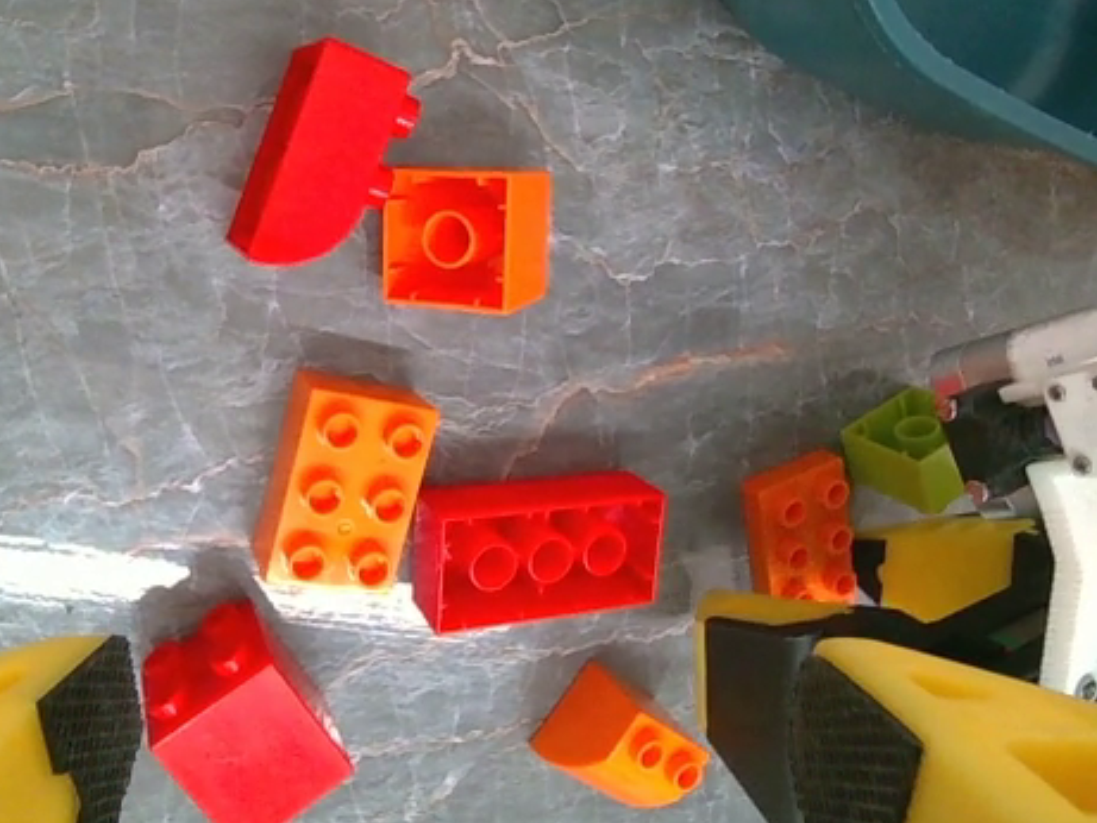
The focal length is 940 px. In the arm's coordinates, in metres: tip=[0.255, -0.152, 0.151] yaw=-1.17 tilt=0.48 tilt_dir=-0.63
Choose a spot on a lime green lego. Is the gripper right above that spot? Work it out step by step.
Lime green lego: at (900, 457)
Where the gripper would land: (225, 370)
Offset right in the picture ≈ 0.188 m
Offset up in the picture ≈ -0.042 m
Picture right, in the arm's axes = (cos(yaw), sin(yaw)) = (cos(-1.17), sin(-1.17)) = (0.390, -0.921)
Picture up, in the arm's axes = (-sin(yaw), cos(yaw)) = (0.921, 0.390)
Move = offset right · picture right + offset up · picture up = 0.188 · (0.390, -0.921) + (-0.042) · (0.921, 0.390) = (0.035, -0.190) m
Goal = tip + move = (0.255, -0.152) + (0.035, -0.190) = (0.290, -0.342) m
Distance to move = √(0.035² + (-0.190)²) = 0.193 m
Lined up (within 0.02 m)? 0.193 ≥ 0.02, so no
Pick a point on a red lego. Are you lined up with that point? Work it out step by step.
Red lego: at (239, 731)
Where the gripper would land: (225, 370)
Offset right in the picture ≈ -0.008 m
Offset up in the picture ≈ -0.075 m
Picture right, in the arm's axes = (cos(yaw), sin(yaw)) = (cos(-1.17), sin(-1.17)) = (0.390, -0.921)
Picture up, in the arm's axes = (-sin(yaw), cos(yaw)) = (0.921, 0.390)
Move = offset right · picture right + offset up · picture up = -0.008 · (0.390, -0.921) + (-0.075) · (0.921, 0.390) = (-0.072, -0.022) m
Goal = tip + move = (0.255, -0.152) + (-0.072, -0.022) = (0.183, -0.174) m
Distance to move = √((-0.072)² + (-0.022)²) = 0.075 m
Lined up (within 0.02 m)? 0.075 ≥ 0.02, so no
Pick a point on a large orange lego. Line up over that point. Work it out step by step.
Large orange lego: at (355, 441)
Where the gripper would land: (225, 370)
Offset right in the picture ≈ 0.024 m
Offset up in the picture ≈ -0.015 m
Picture right, in the arm's axes = (cos(yaw), sin(yaw)) = (cos(-1.17), sin(-1.17)) = (0.390, -0.921)
Picture up, in the arm's axes = (-sin(yaw), cos(yaw)) = (0.921, 0.390)
Move = offset right · picture right + offset up · picture up = 0.024 · (0.390, -0.921) + (-0.015) · (0.921, 0.390) = (-0.004, -0.028) m
Goal = tip + move = (0.255, -0.152) + (-0.004, -0.028) = (0.251, -0.180) m
Distance to move = √((-0.004)² + (-0.028)²) = 0.028 m
Lined up already (within 0.02 m)? 0.028 ≥ 0.02, so no
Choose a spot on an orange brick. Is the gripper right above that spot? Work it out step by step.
Orange brick: at (793, 500)
Where the gripper would land: (225, 370)
Offset right in the picture ≈ 0.155 m
Offset up in the picture ≈ -0.053 m
Picture right, in the arm's axes = (cos(yaw), sin(yaw)) = (cos(-1.17), sin(-1.17)) = (0.390, -0.921)
Picture up, in the arm's axes = (-sin(yaw), cos(yaw)) = (0.921, 0.390)
Move = offset right · picture right + offset up · picture up = 0.155 · (0.390, -0.921) + (-0.053) · (0.921, 0.390) = (0.012, -0.163) m
Goal = tip + move = (0.255, -0.152) + (0.012, -0.163) = (0.267, -0.315) m
Distance to move = √(0.012² + (-0.163)²) = 0.163 m
Lined up (within 0.02 m)? 0.163 ≥ 0.02, so no
